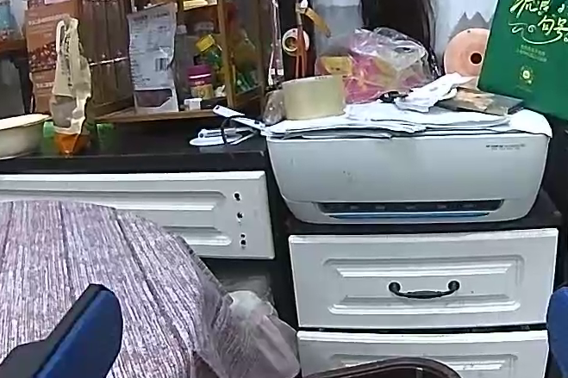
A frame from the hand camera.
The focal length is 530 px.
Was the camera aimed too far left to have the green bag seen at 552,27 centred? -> Yes.
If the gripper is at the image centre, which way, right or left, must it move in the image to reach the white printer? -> Right.
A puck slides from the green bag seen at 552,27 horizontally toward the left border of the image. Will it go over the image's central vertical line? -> Yes.
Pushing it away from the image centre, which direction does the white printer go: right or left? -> Right.
